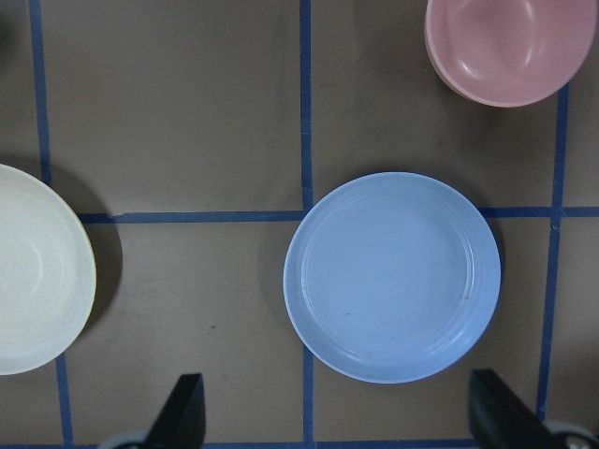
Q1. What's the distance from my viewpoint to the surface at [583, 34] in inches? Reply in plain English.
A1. The camera sees the surface at [583, 34] at a depth of 13.8 in.

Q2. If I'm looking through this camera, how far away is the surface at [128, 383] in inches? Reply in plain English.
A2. From where the picture was taken, the surface at [128, 383] is about 17.1 in away.

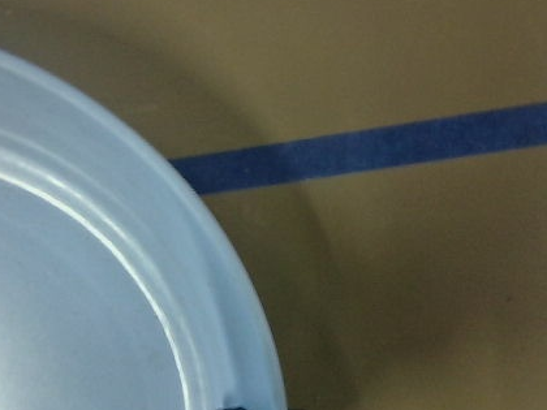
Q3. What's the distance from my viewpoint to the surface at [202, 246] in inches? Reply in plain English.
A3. The camera sees the surface at [202, 246] at a depth of 5.3 in.

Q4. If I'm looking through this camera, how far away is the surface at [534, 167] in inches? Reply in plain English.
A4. From where the picture was taken, the surface at [534, 167] is about 5.8 in away.

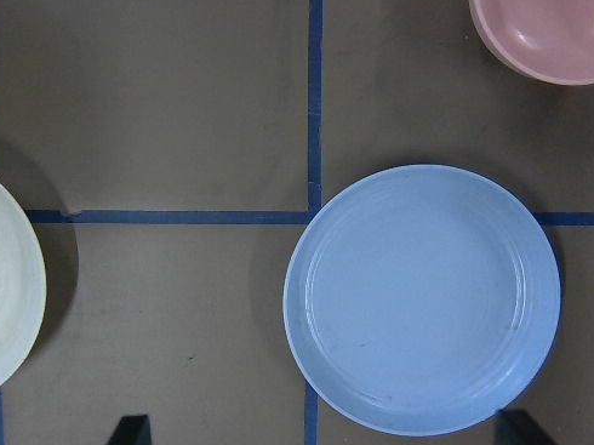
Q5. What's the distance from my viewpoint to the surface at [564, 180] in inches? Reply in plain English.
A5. The camera sees the surface at [564, 180] at a depth of 16.8 in.

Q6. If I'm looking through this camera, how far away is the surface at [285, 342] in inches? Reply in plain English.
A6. From where the picture was taken, the surface at [285, 342] is about 17.1 in away.

